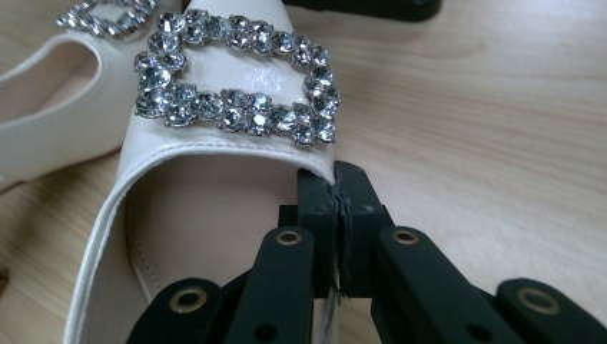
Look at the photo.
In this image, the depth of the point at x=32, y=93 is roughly 19 centimetres.
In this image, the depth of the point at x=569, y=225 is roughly 12 centimetres.
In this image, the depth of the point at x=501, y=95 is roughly 15 centimetres.
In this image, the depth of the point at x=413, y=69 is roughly 16 centimetres.
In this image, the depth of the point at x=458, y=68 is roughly 16 centimetres.
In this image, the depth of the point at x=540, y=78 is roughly 14 centimetres.
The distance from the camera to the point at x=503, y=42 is 15 centimetres.
